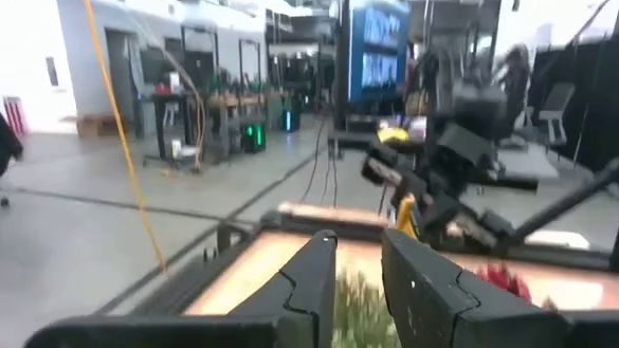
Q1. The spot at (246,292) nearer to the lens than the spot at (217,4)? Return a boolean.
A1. true

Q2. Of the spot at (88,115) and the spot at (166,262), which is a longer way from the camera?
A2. the spot at (88,115)

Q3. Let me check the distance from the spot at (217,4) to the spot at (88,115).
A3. ~9.7 feet

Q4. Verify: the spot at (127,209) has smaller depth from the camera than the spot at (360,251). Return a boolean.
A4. false

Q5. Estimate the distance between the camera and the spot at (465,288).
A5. ~0.2 feet

